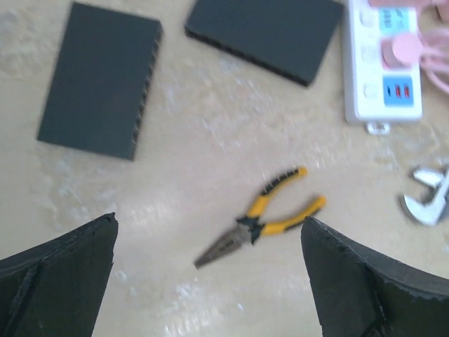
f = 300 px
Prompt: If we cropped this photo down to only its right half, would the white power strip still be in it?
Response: Yes.

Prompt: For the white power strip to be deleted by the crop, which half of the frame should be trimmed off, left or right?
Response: Right.

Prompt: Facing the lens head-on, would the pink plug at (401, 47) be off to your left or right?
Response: Left.

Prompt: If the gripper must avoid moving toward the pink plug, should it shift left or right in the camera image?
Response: Left.

